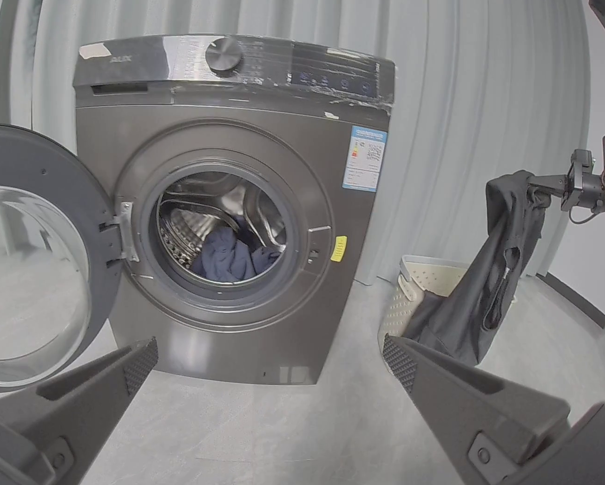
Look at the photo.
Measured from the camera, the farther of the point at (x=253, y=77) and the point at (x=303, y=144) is the point at (x=303, y=144).
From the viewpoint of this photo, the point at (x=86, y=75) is 0.255 m away.
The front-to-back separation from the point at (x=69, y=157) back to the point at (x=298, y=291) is 0.270 m.
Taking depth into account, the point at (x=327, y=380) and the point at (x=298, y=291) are 0.402 m apart.
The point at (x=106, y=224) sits 0.358 m from the camera.
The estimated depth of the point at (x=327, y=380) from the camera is 0.727 m.
